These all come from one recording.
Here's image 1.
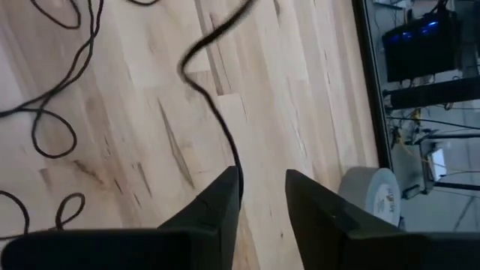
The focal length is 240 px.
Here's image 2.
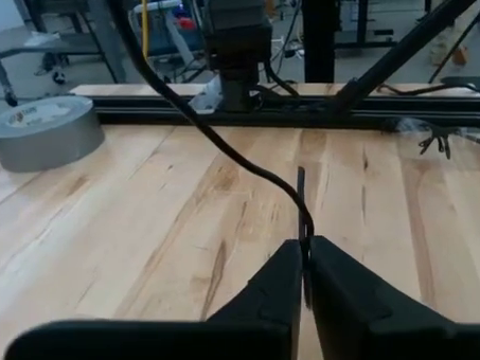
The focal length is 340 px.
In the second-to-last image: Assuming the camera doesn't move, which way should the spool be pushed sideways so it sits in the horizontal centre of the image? left
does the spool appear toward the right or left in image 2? left
